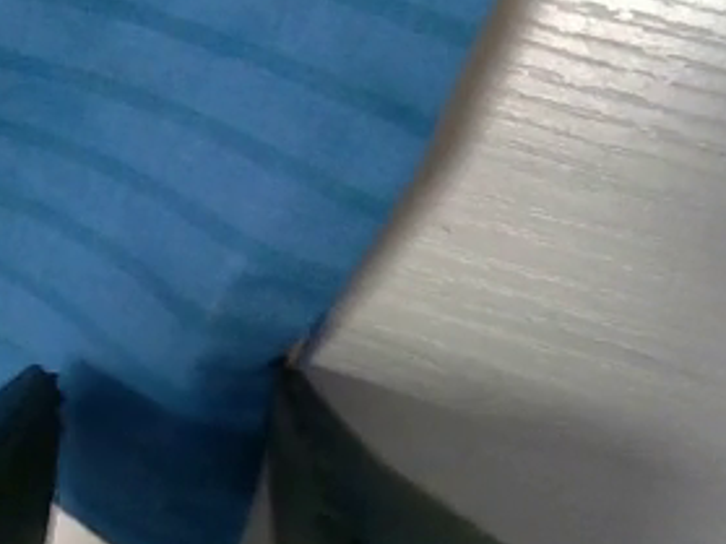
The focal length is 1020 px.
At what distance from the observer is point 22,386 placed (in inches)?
5.12

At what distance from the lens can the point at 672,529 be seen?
0.13 m

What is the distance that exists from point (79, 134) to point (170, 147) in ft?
0.05

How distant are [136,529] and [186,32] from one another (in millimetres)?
73

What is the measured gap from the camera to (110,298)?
0.475 feet

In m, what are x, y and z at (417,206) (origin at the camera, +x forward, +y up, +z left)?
(0.135, 0.008, -0.007)

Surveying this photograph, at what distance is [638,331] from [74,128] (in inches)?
3.27

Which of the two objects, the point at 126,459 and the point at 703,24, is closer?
the point at 703,24

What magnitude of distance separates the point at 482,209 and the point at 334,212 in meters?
0.02

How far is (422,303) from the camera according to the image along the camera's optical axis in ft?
0.45

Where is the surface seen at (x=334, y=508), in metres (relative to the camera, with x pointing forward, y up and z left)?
(0.093, -0.022, 0.003)

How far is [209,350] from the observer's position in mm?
140

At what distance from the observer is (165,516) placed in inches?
5.77

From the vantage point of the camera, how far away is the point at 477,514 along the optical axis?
138mm

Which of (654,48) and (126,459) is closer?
(654,48)

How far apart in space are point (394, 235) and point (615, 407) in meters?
0.04

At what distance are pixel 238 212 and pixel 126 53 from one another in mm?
29

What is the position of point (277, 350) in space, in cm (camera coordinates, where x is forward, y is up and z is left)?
(14.0, -1.1, 1.2)

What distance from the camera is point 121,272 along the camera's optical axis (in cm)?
14.5

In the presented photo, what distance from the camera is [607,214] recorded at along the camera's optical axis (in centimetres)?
12.9
